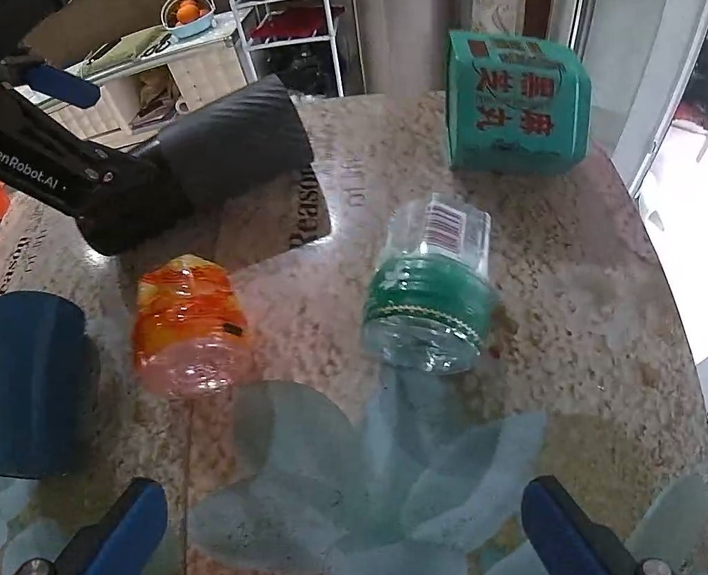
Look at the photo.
Say the depth of the green hexagonal box at (515, 102).
a) 23 cm
b) 34 cm
a
Say the depth of the blue cup at (34, 385).
a) 12 cm
b) 20 cm
b
Say the depth of the green bottle at (428, 295).
a) 5 cm
b) 18 cm
c) 3 cm
d) 10 cm
b
Say the depth of the black cup at (238, 136).
a) 9 cm
b) 27 cm
c) 16 cm
d) 45 cm
b
Say the depth of the orange bottle at (190, 329).
a) 19 cm
b) 9 cm
a
Say the depth of the spot at pixel (618, 501).
a) 163 cm
b) 37 cm
c) 18 cm
d) 78 cm
c
Could you estimate how far the spot at pixel (484, 55) is from the camera?
a) 23 cm
b) 40 cm
a
Taking depth into account, what's the distance between the orange bottle at (190, 329) and the spot at pixel (618, 501)?
a) 24 cm
b) 12 cm
c) 50 cm
d) 6 cm
a
